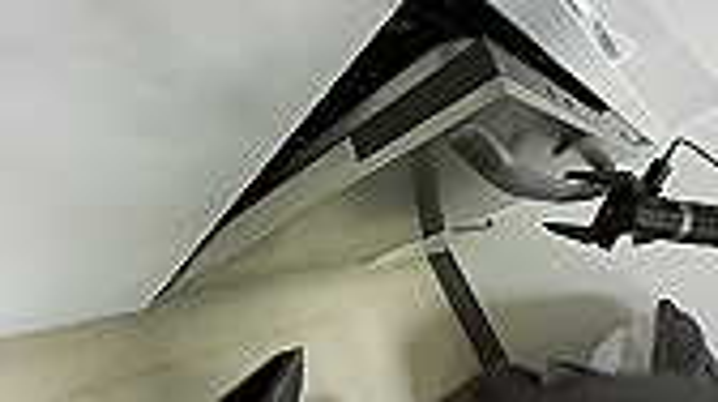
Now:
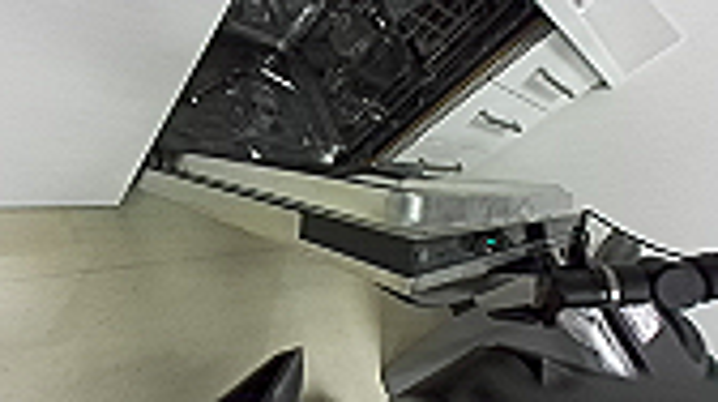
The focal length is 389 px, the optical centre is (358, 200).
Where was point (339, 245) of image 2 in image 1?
moved
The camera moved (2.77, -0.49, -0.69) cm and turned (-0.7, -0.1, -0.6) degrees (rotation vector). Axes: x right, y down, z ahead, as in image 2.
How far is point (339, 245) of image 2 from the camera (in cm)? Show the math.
Match in image 1: it moved, so can't triangulate
Estimated depth: about 42.9 cm
